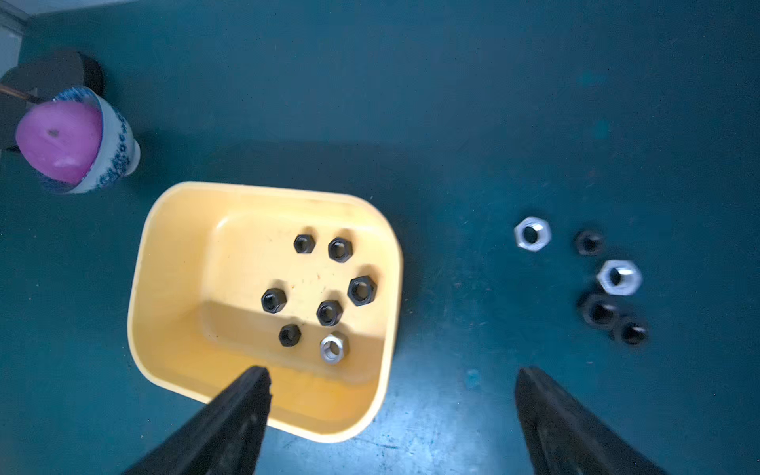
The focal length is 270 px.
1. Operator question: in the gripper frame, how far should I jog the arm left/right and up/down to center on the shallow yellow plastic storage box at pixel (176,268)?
21.1 cm to the left, then 6.1 cm down
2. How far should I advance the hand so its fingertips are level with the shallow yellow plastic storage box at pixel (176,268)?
16.1 cm
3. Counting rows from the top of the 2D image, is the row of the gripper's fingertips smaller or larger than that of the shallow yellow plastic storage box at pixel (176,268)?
larger
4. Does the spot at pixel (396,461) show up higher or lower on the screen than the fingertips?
lower
